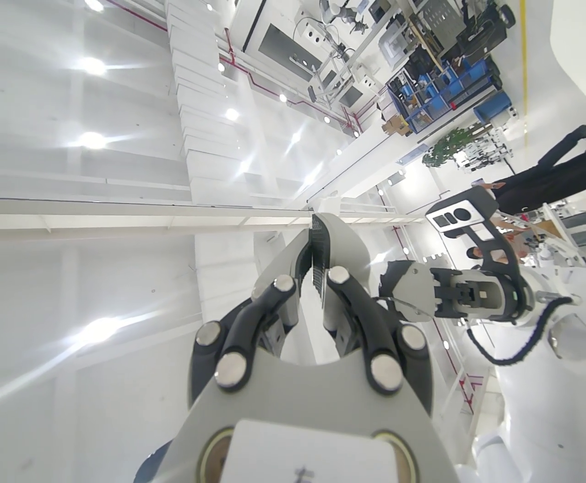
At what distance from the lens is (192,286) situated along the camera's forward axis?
14.020 ft

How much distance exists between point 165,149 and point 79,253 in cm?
240.3

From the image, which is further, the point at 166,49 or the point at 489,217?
the point at 166,49

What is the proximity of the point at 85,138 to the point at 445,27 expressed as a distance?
5740 mm

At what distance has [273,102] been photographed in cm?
642.6

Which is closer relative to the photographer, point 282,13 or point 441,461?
point 441,461

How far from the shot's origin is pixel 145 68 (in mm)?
4131

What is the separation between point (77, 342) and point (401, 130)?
23.760 ft

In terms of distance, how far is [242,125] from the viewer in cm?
534.4

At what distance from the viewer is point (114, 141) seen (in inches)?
143.50

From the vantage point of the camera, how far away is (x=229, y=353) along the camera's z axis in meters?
0.062

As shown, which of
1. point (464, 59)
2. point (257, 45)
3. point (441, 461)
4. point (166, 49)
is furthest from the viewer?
point (257, 45)

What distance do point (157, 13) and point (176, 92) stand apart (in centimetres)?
192.9

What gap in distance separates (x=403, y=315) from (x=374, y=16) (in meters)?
4.576

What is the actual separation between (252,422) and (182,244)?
518.5cm

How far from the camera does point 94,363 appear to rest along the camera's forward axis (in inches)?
130.27

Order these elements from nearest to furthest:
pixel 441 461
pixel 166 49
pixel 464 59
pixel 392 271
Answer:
pixel 441 461
pixel 392 271
pixel 464 59
pixel 166 49

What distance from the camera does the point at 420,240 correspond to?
694.0 cm

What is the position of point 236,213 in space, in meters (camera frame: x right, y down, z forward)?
(-1.614, -0.266, 4.461)

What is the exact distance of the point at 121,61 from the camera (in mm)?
3910

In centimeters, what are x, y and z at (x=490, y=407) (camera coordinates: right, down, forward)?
(448.8, 453.9, 507.8)

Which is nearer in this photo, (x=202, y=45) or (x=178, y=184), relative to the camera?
(x=178, y=184)

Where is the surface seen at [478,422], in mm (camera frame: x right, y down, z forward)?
(4142, 4847, 5002)
